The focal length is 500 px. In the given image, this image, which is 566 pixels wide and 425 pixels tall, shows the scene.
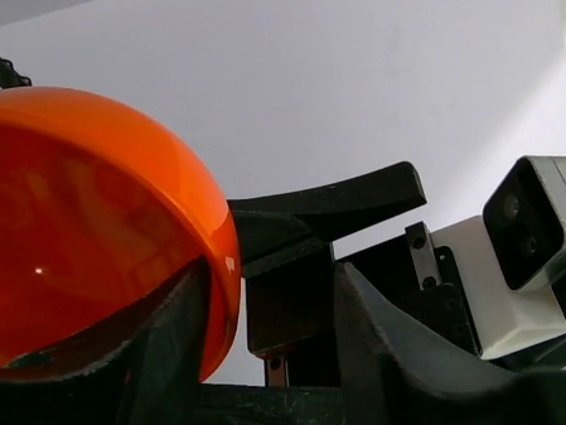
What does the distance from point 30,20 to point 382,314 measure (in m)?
0.700

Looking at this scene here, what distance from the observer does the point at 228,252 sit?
5.33 inches

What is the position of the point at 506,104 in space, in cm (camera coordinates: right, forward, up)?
(32.7, 71.3, 15.9)

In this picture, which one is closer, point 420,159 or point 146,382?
point 146,382

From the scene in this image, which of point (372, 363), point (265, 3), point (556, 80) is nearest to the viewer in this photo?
point (372, 363)

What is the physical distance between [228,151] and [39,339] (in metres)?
0.525

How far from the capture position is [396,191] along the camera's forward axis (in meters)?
0.210

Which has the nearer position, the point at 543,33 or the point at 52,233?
the point at 52,233

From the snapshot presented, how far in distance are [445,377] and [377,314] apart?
0.034 meters

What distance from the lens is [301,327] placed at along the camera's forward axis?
22.3cm

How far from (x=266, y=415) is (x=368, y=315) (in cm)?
7.8

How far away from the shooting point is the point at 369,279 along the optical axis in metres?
0.229

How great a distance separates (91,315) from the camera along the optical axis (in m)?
0.181

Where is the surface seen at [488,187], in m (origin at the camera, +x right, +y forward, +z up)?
(0.306, 0.727, 0.038)

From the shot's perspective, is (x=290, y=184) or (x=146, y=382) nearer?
(x=146, y=382)

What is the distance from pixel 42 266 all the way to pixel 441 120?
63.5cm

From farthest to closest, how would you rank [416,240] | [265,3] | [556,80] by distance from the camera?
[556,80] → [265,3] → [416,240]

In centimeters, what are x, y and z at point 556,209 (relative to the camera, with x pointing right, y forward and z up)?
(9.4, 16.8, 0.1)

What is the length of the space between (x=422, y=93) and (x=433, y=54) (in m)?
0.056

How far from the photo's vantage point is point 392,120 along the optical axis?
69.9 cm

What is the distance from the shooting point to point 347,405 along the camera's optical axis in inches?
4.71

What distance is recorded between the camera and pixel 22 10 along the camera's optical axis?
62.2cm

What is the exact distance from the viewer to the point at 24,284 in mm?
173
